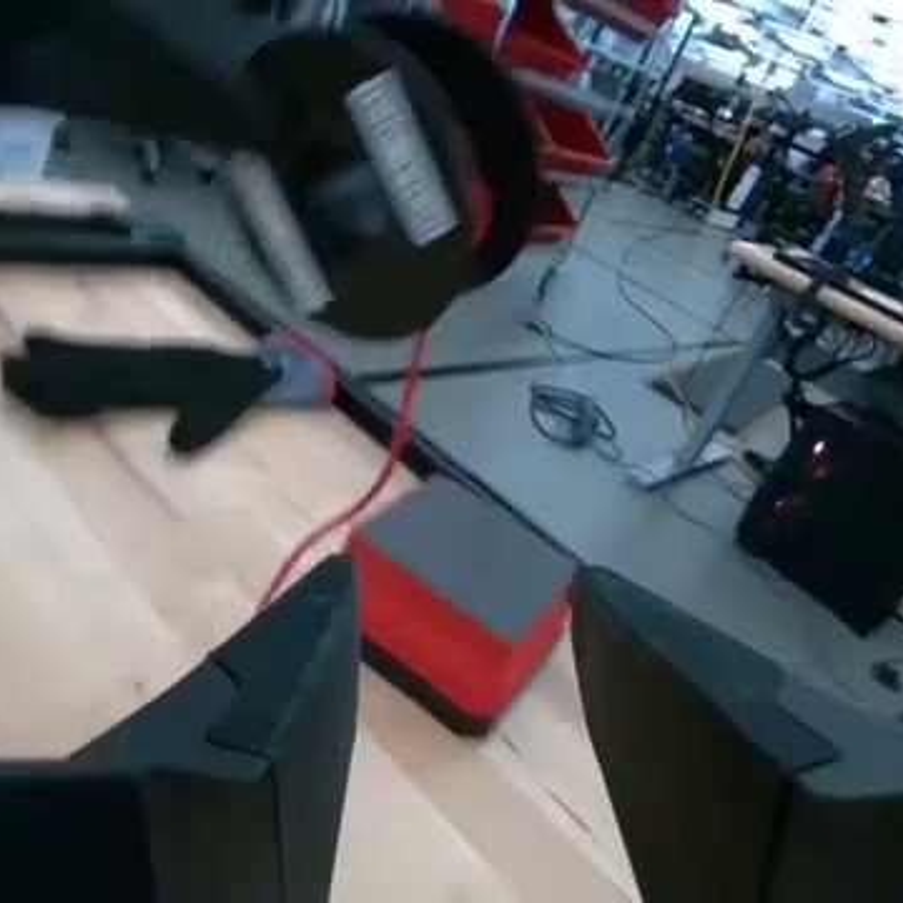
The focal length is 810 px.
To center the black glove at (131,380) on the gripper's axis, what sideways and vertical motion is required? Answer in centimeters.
It's 17.6 cm to the left and 7.8 cm down in the gripper's frame.
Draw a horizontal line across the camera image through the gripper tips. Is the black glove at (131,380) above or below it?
In the camera image, the black glove at (131,380) is above the gripper tips.
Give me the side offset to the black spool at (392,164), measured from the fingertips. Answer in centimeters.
Best guess: 1.2 cm to the left.
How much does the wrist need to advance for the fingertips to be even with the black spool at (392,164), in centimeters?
About 8.2 cm.
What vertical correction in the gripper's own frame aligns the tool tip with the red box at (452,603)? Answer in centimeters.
The TCP, moving up or down in the gripper frame to center on the red box at (452,603), needs to go 13.5 cm down.
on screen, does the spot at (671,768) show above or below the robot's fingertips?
In the image, the spot at (671,768) is below the robot's fingertips.
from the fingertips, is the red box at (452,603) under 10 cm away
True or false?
False.
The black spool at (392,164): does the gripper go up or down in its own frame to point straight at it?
Move up.
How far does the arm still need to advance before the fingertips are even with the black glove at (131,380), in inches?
15.4 in.
